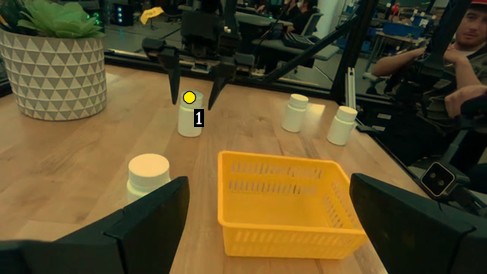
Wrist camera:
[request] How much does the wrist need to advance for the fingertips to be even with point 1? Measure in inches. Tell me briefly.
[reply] Around 11.4 in forward.
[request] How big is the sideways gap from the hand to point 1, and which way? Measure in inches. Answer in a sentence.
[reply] My estimate is 3.9 in to the left.
